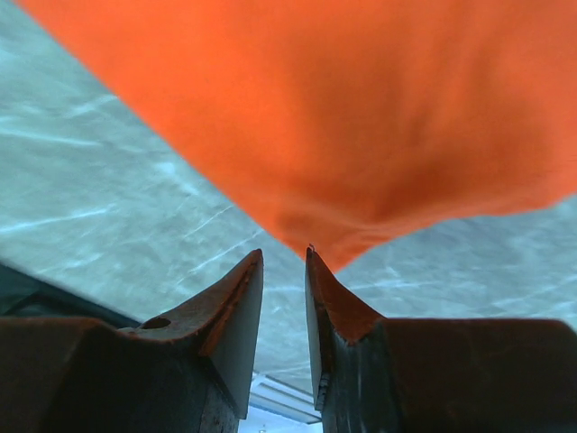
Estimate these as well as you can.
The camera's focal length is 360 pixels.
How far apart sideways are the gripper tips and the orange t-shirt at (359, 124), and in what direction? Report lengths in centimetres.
Right by 3 cm.
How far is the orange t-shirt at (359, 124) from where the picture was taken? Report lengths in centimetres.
14 cm.
